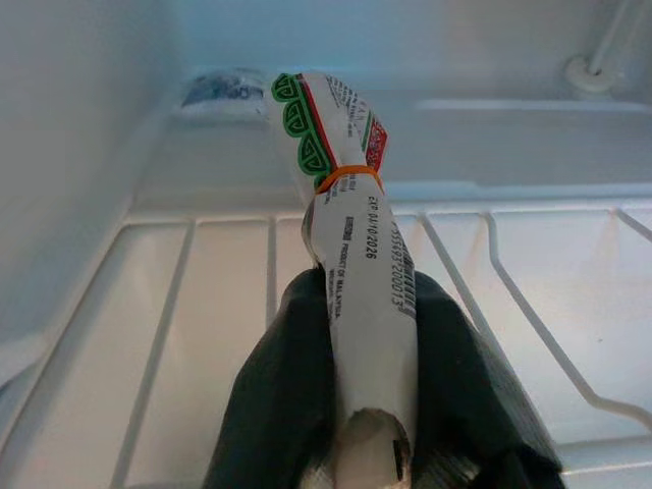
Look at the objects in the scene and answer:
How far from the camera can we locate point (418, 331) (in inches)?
2.55

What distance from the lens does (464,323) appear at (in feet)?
0.215

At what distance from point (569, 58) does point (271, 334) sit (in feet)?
1.009

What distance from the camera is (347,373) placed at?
0.199 ft

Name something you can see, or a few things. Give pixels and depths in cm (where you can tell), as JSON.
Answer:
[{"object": "rolled white packet", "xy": [347, 203], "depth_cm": 9.0}, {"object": "shelf wires", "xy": [166, 307]}]

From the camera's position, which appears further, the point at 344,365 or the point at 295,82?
the point at 295,82

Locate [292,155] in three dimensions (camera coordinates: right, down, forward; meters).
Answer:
(-0.010, -0.025, 0.114)

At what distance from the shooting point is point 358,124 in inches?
4.57

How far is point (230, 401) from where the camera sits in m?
0.062

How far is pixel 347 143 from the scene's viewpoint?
0.112 meters

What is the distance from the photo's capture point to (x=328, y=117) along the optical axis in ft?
0.371

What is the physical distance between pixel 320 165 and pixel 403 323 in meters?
0.057

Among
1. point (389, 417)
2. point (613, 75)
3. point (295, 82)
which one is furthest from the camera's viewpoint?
point (613, 75)

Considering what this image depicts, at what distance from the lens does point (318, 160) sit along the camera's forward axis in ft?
0.359

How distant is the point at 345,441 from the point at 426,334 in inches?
0.78

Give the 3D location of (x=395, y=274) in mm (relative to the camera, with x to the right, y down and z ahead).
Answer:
(11, 5, 70)

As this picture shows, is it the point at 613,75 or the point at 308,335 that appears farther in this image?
the point at 613,75
